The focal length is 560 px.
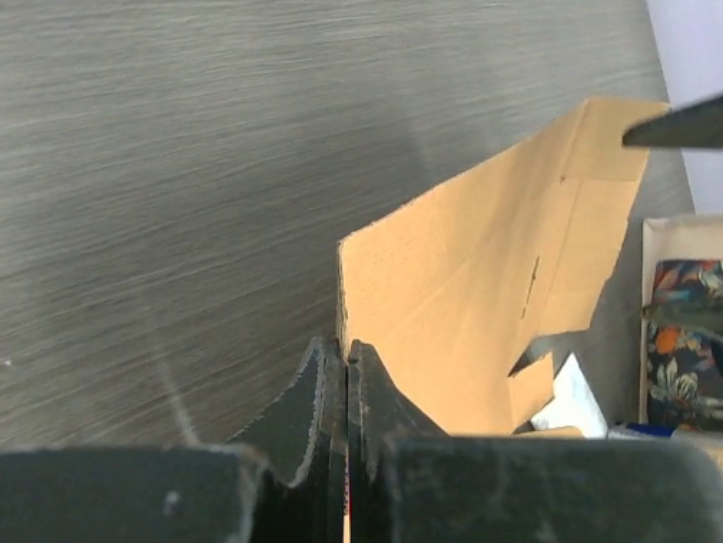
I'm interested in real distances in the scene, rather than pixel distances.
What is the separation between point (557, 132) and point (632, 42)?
52.4cm

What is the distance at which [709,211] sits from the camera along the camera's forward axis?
2.531 feet

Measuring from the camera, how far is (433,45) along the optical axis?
19.14 inches

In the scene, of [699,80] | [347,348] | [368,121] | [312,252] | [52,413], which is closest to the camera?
[347,348]

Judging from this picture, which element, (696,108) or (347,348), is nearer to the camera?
(347,348)

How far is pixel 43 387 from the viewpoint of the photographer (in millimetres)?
284

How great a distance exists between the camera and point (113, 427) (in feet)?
0.991

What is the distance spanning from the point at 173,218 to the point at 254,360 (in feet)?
0.331

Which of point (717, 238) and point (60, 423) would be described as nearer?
point (60, 423)

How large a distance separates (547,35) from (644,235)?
10.38 inches

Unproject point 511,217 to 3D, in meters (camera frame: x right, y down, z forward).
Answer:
(0.079, -0.028, 0.296)

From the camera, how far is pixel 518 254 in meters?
0.335

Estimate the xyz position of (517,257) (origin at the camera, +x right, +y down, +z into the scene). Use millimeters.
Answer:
(93, -8, 336)

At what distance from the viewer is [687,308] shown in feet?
0.739

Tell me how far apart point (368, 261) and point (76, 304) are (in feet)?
0.624

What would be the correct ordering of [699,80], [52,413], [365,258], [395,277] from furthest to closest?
1. [699,80]
2. [52,413]
3. [395,277]
4. [365,258]

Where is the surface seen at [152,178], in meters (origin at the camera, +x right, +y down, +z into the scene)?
(-0.123, -0.055, 0.328)

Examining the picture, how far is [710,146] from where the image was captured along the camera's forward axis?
261mm

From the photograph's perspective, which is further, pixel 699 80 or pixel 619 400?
pixel 699 80

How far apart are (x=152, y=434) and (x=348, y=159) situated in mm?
231

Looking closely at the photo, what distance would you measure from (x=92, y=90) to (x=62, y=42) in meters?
0.029

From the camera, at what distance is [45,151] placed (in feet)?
0.967

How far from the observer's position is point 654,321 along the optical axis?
235 millimetres
